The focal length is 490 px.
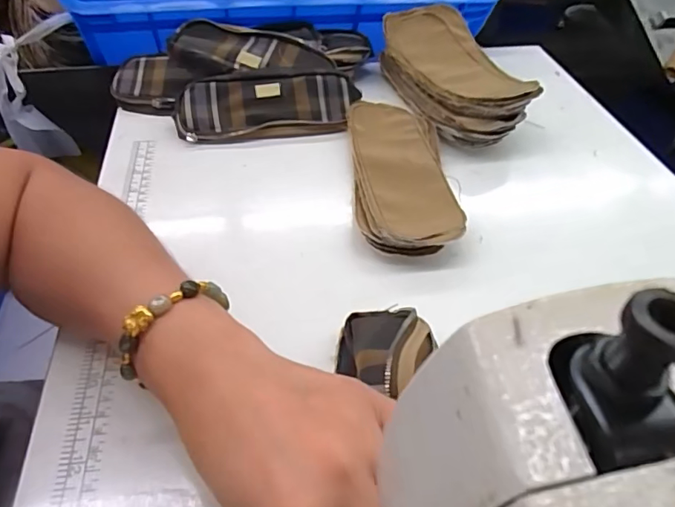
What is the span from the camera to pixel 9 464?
1.339ft

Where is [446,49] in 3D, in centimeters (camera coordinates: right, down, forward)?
(12.1, -23.1, 54.7)

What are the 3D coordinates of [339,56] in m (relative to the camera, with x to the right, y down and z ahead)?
(0.001, -0.224, 0.540)

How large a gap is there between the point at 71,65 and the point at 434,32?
1.432 ft

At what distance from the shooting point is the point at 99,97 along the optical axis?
58.7 cm

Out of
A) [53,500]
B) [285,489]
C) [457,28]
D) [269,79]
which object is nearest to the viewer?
[285,489]

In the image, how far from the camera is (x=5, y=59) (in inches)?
21.17

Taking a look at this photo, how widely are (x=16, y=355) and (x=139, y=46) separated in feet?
1.580

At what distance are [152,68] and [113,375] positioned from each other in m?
0.345

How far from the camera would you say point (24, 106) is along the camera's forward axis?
565 mm

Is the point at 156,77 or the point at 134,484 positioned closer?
the point at 134,484

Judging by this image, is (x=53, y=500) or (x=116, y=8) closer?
(x=53, y=500)

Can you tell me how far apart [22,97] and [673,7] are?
107.7 cm

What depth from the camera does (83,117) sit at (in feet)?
1.953

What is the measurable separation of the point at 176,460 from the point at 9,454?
0.772ft

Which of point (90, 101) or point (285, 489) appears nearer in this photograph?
point (285, 489)

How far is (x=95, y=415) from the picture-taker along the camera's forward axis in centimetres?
29.5

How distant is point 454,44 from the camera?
0.554 m

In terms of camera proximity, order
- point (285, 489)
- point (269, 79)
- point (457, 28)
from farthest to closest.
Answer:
point (457, 28) → point (269, 79) → point (285, 489)

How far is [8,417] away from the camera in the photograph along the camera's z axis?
434mm

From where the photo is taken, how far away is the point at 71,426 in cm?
28.9

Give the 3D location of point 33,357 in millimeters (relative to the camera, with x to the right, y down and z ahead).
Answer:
(-449, 151, 711)

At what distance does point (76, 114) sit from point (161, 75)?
16.7cm
